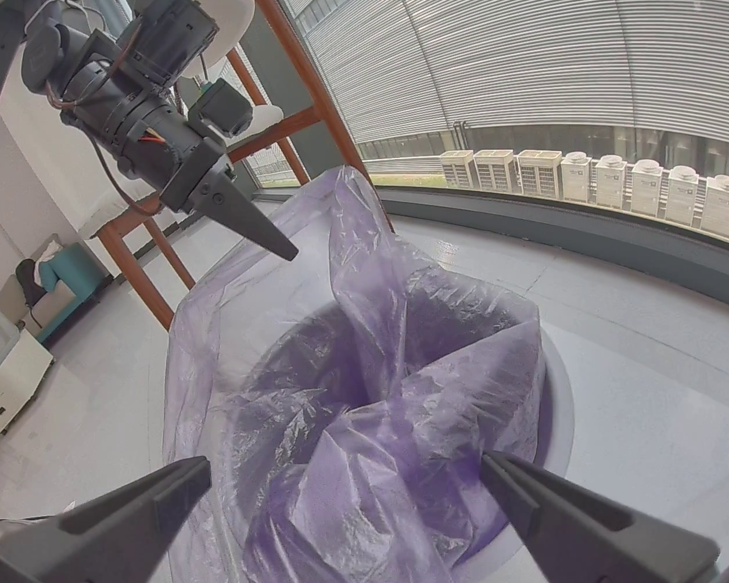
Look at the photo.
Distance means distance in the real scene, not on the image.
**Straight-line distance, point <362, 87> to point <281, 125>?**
roughly 0.503m

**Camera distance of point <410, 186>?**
roughly 0.951m

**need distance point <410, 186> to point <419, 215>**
roughly 0.157m

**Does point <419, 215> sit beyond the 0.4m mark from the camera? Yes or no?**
yes

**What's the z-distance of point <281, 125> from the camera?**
roughly 0.462m

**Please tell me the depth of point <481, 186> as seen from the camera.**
roughly 0.726m

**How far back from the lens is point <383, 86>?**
roughly 0.756m

